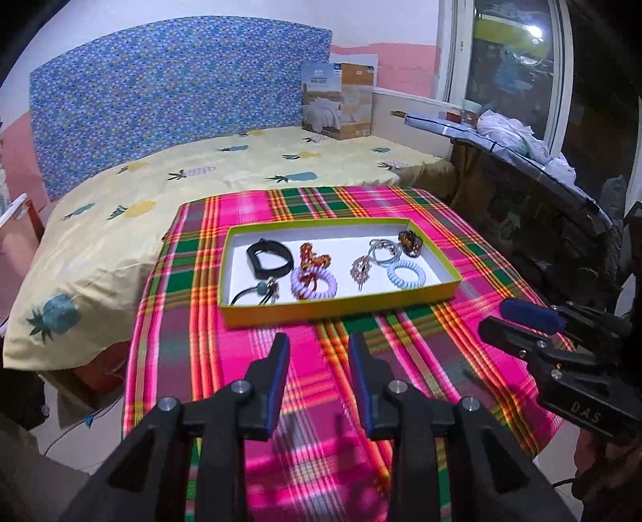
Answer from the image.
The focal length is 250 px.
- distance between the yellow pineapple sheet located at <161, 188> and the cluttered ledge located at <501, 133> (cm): 115.4
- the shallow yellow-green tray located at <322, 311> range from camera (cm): 24.1
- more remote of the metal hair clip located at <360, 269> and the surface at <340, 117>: surface at <340, 117>
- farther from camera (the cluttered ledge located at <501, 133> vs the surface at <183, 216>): cluttered ledge located at <501, 133>
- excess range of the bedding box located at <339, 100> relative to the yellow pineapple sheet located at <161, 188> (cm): 48.4
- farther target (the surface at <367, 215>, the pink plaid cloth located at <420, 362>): surface at <367, 215>
